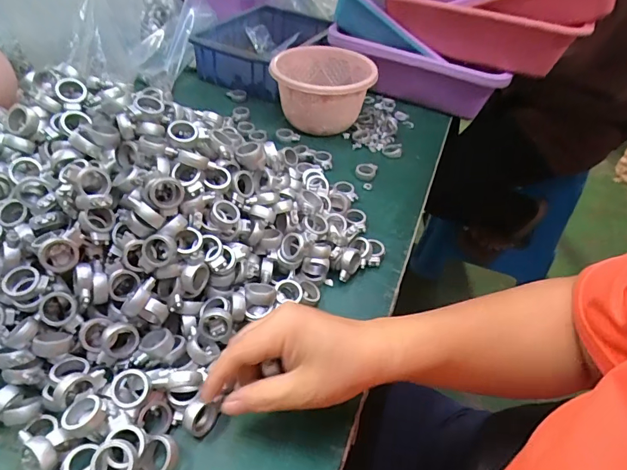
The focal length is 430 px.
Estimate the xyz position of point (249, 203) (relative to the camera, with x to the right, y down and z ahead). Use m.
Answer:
(-0.061, -0.030, 0.406)

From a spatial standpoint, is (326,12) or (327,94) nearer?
(327,94)

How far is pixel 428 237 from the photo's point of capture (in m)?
1.126

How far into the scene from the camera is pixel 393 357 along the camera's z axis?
0.287m

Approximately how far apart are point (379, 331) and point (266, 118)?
1.544ft

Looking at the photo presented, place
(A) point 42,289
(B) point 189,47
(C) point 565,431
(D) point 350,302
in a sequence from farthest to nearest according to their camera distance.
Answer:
(B) point 189,47 > (D) point 350,302 > (A) point 42,289 > (C) point 565,431

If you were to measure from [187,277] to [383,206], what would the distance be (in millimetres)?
267

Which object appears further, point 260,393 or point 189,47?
point 189,47

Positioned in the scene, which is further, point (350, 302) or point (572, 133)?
point (572, 133)

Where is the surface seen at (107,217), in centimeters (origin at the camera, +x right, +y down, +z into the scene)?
(-17.1, -1.4, 35.5)

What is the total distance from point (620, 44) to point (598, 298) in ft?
2.002

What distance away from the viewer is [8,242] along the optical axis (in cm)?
33.1

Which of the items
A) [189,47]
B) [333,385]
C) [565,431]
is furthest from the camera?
[189,47]

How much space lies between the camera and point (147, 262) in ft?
1.126

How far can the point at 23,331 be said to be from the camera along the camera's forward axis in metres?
0.319

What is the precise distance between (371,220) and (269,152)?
148 mm

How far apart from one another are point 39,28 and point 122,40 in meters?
0.117

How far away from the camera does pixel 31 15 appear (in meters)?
0.637

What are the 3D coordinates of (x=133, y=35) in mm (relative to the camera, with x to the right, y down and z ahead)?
(-307, -340, 730)

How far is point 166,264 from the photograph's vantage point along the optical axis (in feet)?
1.136

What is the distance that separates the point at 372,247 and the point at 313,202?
8.0 centimetres

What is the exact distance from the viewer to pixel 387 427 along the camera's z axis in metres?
0.456

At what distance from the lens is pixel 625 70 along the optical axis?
74.6cm
